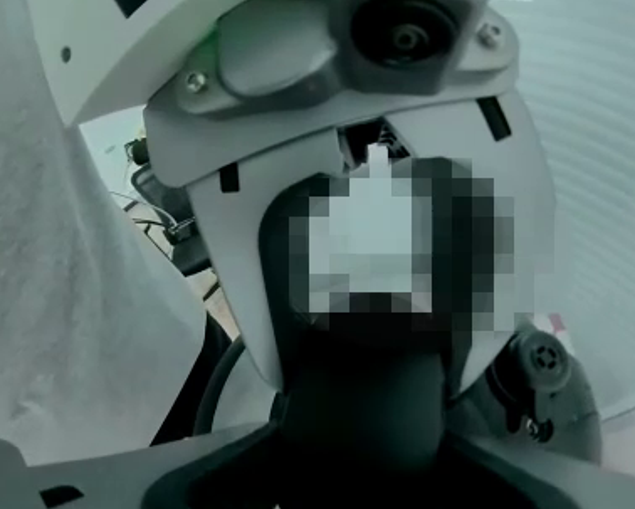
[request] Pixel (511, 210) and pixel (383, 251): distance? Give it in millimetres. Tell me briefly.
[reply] roughly 51 mm
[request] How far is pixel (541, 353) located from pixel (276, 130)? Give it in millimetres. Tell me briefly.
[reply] Looks like 157 mm.
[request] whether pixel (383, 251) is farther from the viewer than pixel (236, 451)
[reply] Yes.
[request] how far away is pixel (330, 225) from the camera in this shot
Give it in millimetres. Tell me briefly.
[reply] 97 mm or so.
